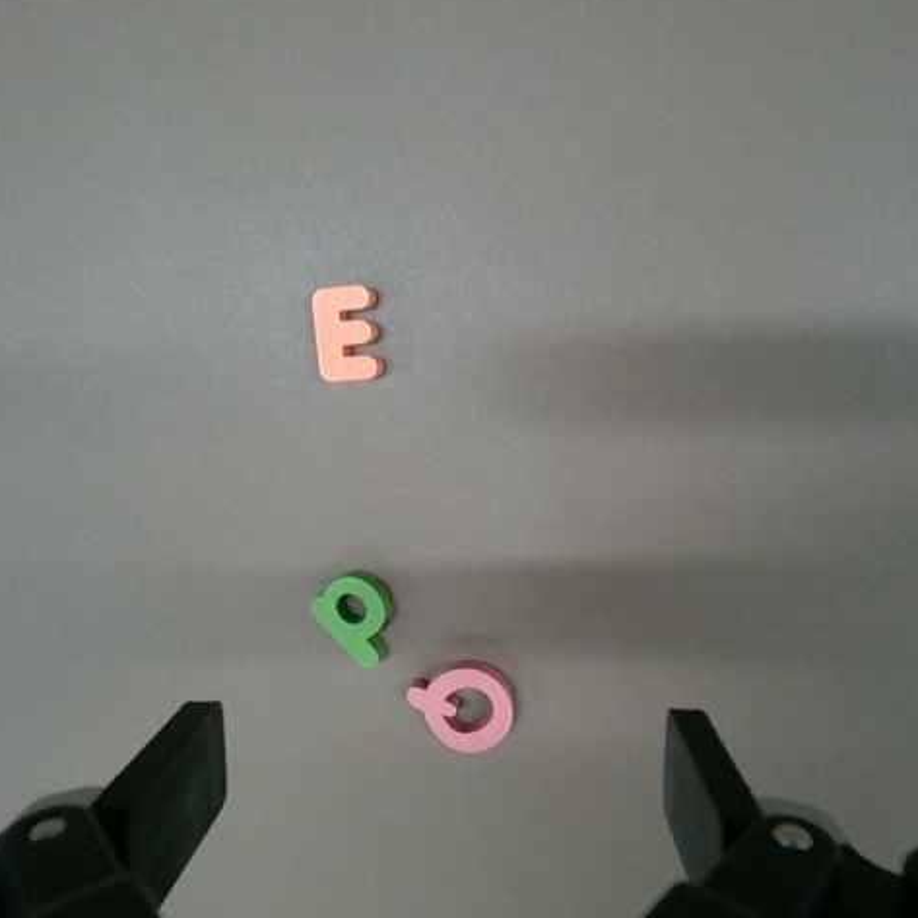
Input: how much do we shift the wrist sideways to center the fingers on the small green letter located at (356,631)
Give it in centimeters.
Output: Left 3.9 centimeters.
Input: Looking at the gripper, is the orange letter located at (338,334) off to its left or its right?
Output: Left.
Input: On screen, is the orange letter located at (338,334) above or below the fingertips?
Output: Above.
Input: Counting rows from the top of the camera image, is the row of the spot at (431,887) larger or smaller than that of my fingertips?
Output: Larger.
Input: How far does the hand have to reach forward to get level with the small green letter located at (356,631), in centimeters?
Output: 10.5 centimeters.
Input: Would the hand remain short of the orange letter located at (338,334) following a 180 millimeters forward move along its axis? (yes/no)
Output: No.
